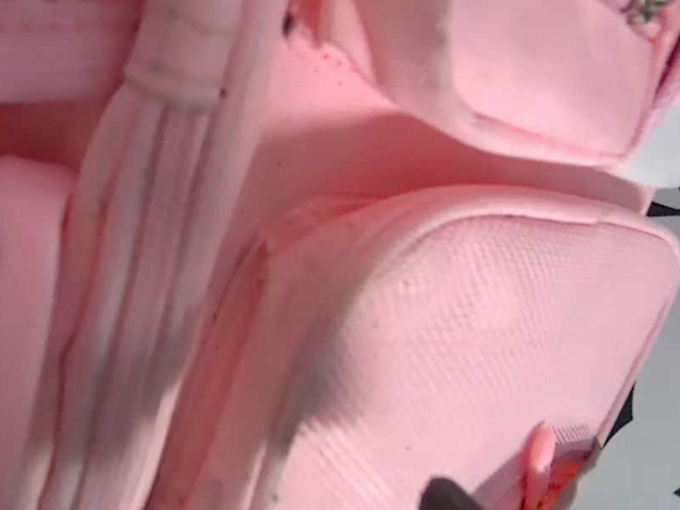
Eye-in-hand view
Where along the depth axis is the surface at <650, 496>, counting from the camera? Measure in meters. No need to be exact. 0.75 meters
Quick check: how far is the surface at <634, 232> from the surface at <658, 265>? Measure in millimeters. 43 millimeters
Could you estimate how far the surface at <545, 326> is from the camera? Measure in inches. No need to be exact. 7 inches
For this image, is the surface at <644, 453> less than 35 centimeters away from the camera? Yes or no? no
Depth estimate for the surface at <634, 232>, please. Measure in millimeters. 187 millimeters
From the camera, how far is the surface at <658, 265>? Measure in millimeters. 224 millimeters
